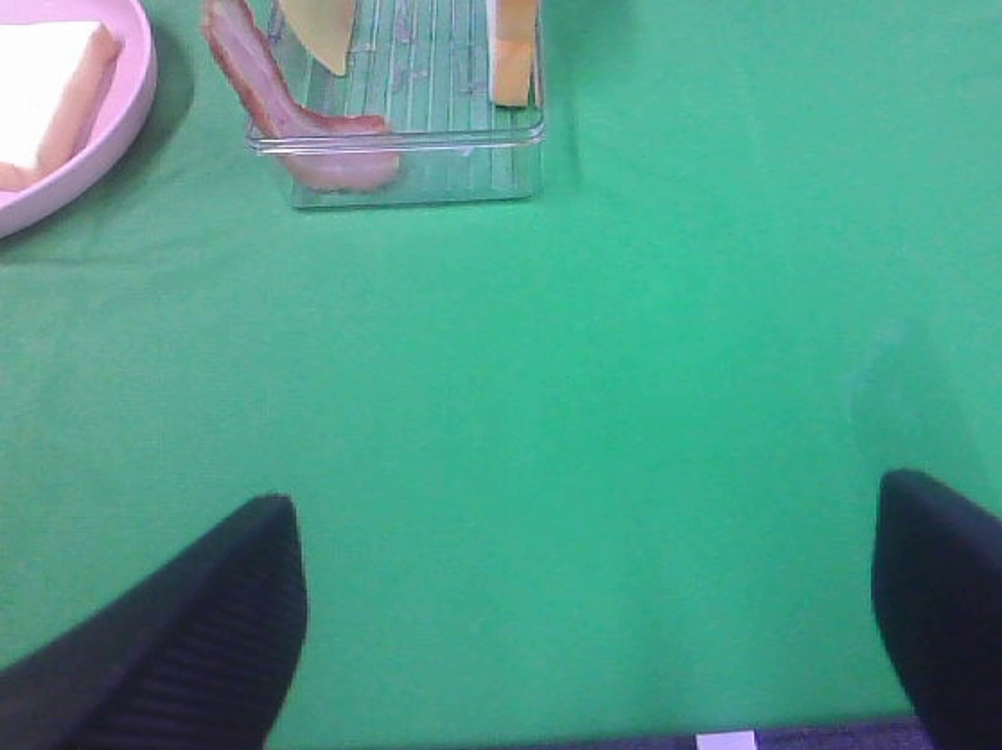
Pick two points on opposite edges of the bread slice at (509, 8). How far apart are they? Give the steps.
Physical size ≈ 2.4 cm
Edge pixels: (487, 6), (537, 11)
Size in pixels = √((537 - 487)² + (11 - 6)²) = 50 px
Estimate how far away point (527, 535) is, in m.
0.34
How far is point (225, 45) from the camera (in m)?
0.38
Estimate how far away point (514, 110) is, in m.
0.47
